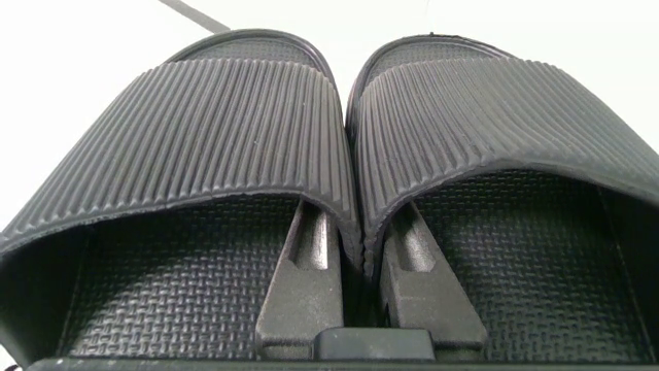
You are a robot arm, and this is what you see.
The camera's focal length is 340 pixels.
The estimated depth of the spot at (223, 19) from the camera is 14 inches.
